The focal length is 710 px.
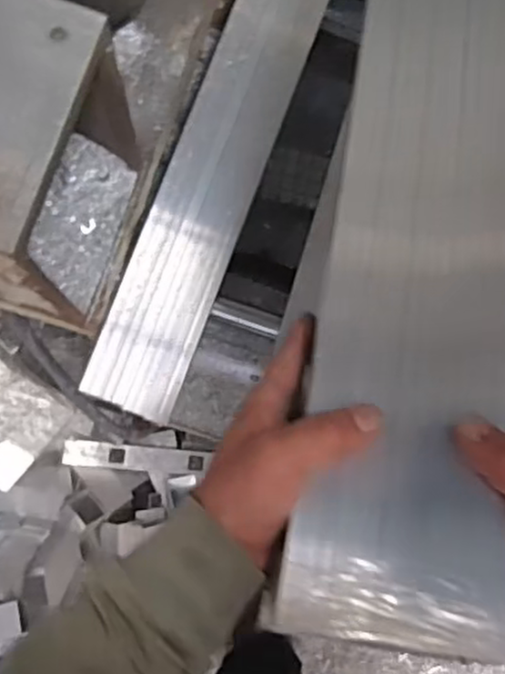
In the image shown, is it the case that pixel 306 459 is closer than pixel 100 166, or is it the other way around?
pixel 306 459

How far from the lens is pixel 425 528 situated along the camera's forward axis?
0.379m

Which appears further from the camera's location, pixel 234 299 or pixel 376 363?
pixel 234 299

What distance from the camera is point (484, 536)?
37.9 cm

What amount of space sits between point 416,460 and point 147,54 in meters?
0.581

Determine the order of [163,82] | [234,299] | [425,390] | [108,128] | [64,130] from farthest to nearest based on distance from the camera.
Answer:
[234,299]
[163,82]
[108,128]
[64,130]
[425,390]

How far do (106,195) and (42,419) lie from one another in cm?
44.0

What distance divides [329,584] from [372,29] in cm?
39.8

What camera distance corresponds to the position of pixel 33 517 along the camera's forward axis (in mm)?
1146

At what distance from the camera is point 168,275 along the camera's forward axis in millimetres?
817

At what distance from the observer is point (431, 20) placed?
54.1 cm

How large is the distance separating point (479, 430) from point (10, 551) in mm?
916

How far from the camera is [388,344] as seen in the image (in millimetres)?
429

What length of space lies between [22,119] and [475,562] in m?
0.404

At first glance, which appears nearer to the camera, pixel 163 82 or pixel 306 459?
pixel 306 459

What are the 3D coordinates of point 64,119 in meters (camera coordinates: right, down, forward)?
(-0.126, -0.146, 0.502)

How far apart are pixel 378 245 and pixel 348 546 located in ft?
0.629

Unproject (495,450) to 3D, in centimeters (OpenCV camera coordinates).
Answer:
(13.5, 6.3, 38.3)

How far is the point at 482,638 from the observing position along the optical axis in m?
0.357

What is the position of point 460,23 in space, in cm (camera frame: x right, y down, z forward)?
(15.8, -23.6, 54.0)

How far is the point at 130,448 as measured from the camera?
122.2cm

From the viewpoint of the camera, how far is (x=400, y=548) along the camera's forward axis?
377 mm

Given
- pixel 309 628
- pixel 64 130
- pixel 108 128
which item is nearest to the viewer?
pixel 309 628
